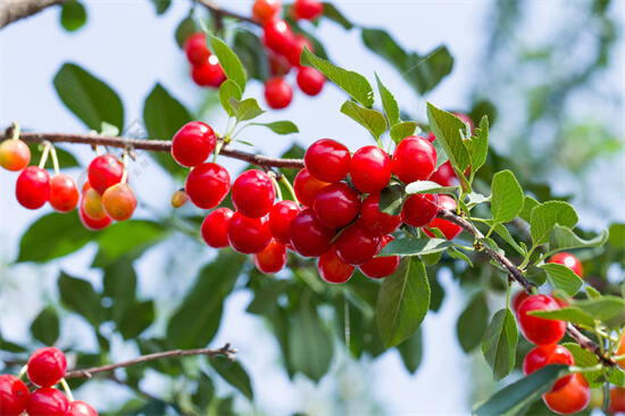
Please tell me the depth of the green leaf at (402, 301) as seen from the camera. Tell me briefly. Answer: 33.4 centimeters or so.
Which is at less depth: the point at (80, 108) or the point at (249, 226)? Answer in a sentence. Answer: The nearer one is the point at (249, 226).
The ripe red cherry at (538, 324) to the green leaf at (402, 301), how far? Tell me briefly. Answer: approx 6.1 centimeters
